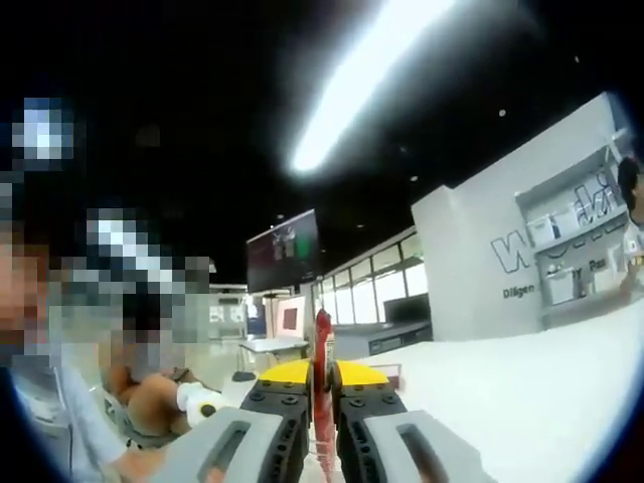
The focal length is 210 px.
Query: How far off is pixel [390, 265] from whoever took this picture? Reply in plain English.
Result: From where the picture was taken, pixel [390, 265] is about 430.9 centimeters away.
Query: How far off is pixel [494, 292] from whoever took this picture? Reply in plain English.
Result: From where the picture was taken, pixel [494, 292] is about 190.1 centimeters away.
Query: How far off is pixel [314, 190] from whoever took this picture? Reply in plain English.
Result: From where the picture was taken, pixel [314, 190] is about 272.3 centimeters away.
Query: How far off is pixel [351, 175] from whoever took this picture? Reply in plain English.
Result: From where the picture was taken, pixel [351, 175] is about 247.6 centimeters away.
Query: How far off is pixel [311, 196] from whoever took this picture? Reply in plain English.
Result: From where the picture was taken, pixel [311, 196] is about 283.5 centimeters away.
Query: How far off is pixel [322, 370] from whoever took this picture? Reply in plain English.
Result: From where the picture was taken, pixel [322, 370] is about 10.7 centimeters away.
